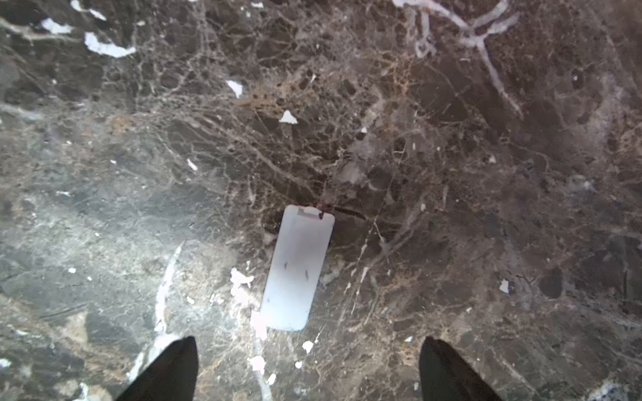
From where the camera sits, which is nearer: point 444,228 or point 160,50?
point 160,50

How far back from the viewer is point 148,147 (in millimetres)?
137

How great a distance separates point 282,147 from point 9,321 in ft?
0.493

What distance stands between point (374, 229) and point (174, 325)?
0.111 meters

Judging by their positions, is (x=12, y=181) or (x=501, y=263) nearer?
(x=12, y=181)

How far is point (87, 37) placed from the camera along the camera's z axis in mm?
126

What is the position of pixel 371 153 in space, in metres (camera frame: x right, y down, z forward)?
(0.025, -0.023, 0.155)

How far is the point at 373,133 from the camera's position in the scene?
154 millimetres

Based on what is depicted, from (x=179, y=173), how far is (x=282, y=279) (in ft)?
0.226

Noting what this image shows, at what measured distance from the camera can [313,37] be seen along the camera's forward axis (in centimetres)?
14.2

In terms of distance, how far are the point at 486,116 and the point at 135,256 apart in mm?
191

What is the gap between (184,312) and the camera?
0.495ft

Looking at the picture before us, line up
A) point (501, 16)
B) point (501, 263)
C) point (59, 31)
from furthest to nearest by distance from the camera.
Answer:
point (501, 263) > point (501, 16) > point (59, 31)

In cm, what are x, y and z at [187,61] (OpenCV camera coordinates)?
(-6.3, -6.0, 13.4)

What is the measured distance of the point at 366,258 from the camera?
0.163m

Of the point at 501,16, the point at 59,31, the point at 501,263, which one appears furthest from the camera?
the point at 501,263

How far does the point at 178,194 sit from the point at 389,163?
0.350ft

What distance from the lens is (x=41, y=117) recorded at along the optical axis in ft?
0.418

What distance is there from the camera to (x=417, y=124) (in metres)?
0.157

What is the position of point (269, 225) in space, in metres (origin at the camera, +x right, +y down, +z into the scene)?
(-0.026, 0.012, 0.152)

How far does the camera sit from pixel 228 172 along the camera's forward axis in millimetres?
145

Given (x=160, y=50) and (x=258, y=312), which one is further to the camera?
(x=258, y=312)

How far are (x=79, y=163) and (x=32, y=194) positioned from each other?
0.025 metres
